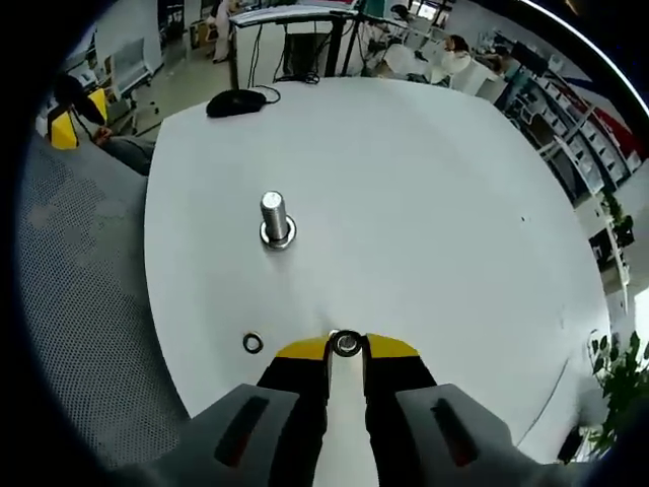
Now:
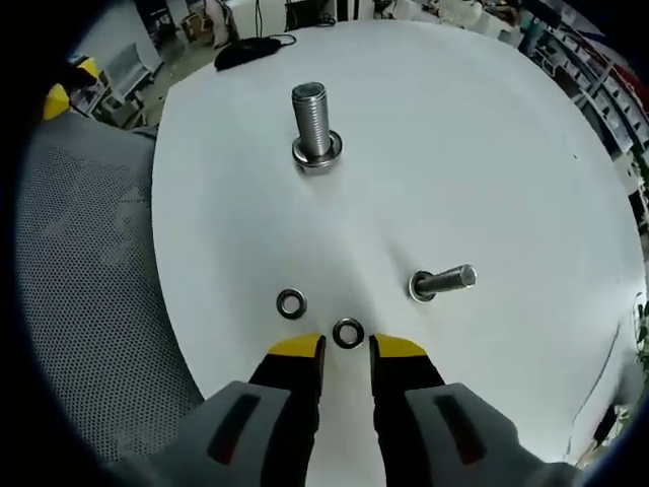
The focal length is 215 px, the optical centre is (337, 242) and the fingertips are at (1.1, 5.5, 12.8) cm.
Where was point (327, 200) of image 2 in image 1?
[283, 274]
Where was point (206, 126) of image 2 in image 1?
[193, 180]
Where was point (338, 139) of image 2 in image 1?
[294, 226]
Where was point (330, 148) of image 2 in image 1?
[287, 233]
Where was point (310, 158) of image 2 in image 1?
[272, 240]
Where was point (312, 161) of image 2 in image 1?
[273, 243]
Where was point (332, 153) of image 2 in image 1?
[288, 238]
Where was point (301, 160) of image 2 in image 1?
[265, 240]
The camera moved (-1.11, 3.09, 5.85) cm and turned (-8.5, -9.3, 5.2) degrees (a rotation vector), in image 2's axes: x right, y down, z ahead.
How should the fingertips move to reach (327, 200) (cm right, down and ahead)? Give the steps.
Match in image 1: (283, 274)
Lens distortion: small
Corrected for the turn = (283, 274) rotated by (8.5, 9.3, -5.2) degrees = (321, 244)
Shift in y = 244 - 200 = 44 px
Pixels from centre = 244 - 242 = 2 px
Depth = (focal length * move down - pixels from centre * move ahead) / shift = (215 * 3.09 - 2 * 5.85) / 44 = (664.35 - 11.7) / 44 = 652.65 / 44 = 14.8 cm
Right of the camera ~ -0.8 cm
Down from the camera ~ -3.0 cm
Offset = (right, down, depth) - fingertips = (-0.8, -3.0, 14.8) - (1.1, 5.5, 12.8) = (-1.9, -8.5, 2.0) cm
Between the fingers? no
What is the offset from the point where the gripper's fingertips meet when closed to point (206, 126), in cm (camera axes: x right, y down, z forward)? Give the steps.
Match in image 1: (193, 180)
Lens distortion: too large to triangulate
Depth by eye ~ 18.1 cm
Right of the camera ~ -14.8 cm
Down from the camera ~ -13.1 cm
Offset = (right, down, depth) - fingertips = (-14.8, -13.1, 18.1) - (1.1, 5.5, 12.8) = (-15.9, -18.6, 5.3) cm
Between the fingers? no
